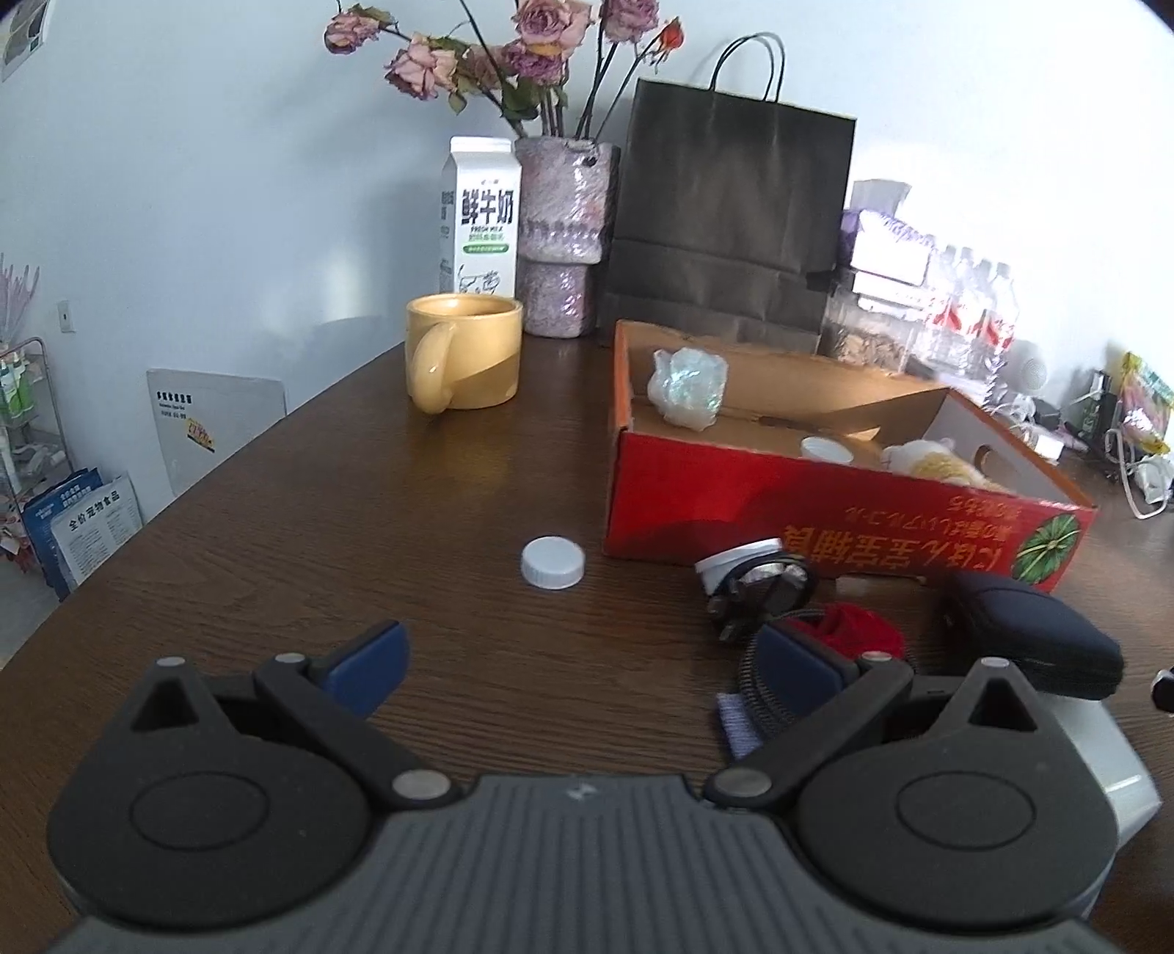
Fingers open to 0.6 inches. Is the cap at [552, 561] too wide for them?
a) Yes
b) No
Answer: a
Seen from the wrist camera, is moving the red cardboard box at [690, 494] toward the yellow mug a move to the right or to the left?
a) right
b) left
Answer: b
As the frame is displayed, does the cap at [552, 561] sit down or up from the yellow mug?
a) down
b) up
Answer: a
